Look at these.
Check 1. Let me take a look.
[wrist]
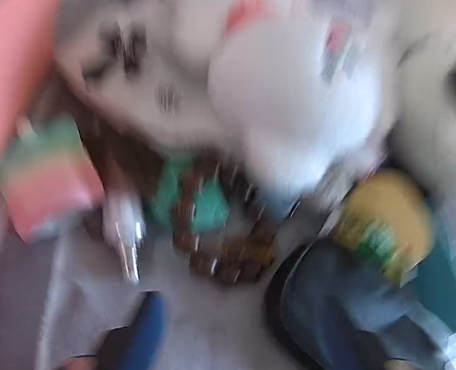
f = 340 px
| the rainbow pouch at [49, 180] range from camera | 20.4 centimeters |
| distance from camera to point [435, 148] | 30.2 centimeters |
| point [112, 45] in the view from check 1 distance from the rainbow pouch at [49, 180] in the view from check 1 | 11.5 centimeters |
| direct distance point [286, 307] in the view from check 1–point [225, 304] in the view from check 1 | 4.6 centimeters |
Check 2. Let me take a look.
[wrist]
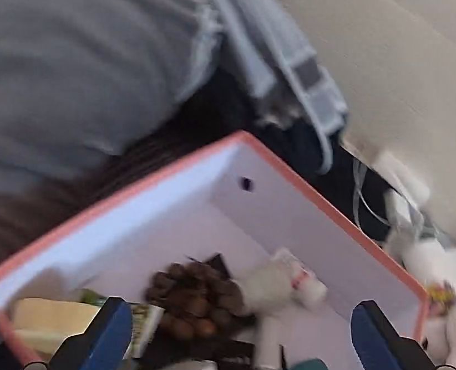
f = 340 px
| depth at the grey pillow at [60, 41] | 24.0 centimeters |
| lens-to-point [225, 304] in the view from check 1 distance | 23.6 centimeters |
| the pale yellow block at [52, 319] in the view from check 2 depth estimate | 20.9 centimeters |
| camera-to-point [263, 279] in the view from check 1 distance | 25.6 centimeters |
